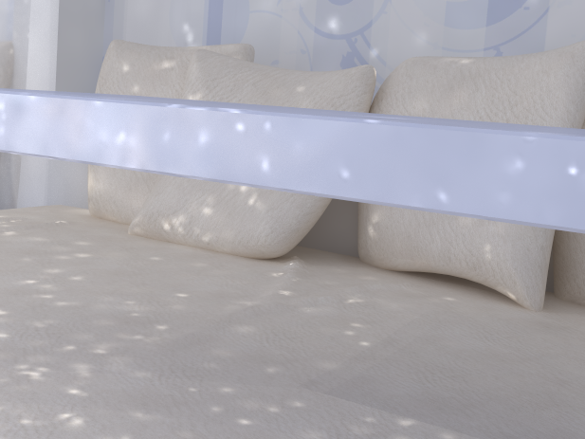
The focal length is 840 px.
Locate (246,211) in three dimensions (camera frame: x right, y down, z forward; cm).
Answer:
(-10, -2, 186)

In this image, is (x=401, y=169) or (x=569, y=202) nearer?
(x=569, y=202)

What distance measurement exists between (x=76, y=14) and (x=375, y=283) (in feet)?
4.68

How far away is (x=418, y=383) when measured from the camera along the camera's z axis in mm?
1115

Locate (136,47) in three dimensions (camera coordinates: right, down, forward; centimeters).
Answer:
(-44, -48, 233)

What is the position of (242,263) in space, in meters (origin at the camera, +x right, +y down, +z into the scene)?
(-0.11, 0.09, 1.80)

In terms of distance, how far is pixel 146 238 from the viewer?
2.02 m

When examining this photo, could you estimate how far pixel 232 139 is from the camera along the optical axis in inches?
28.8

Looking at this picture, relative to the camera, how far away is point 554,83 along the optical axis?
5.35ft

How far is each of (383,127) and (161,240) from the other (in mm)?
1405

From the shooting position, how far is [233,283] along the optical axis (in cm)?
162

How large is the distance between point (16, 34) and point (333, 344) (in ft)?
5.41

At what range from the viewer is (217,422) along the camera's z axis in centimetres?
92

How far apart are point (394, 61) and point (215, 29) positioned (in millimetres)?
580

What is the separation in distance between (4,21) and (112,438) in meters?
1.88

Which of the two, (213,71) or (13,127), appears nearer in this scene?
(13,127)

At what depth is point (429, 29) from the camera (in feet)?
6.93

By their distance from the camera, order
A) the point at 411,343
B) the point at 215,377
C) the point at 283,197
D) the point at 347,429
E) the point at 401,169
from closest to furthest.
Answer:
1. the point at 401,169
2. the point at 347,429
3. the point at 215,377
4. the point at 411,343
5. the point at 283,197

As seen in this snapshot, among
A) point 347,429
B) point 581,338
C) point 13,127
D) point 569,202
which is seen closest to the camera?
point 569,202

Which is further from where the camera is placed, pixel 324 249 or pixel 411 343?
pixel 324 249

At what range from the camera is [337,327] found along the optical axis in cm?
135

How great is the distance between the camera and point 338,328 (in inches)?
52.9

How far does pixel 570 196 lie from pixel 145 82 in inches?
70.5
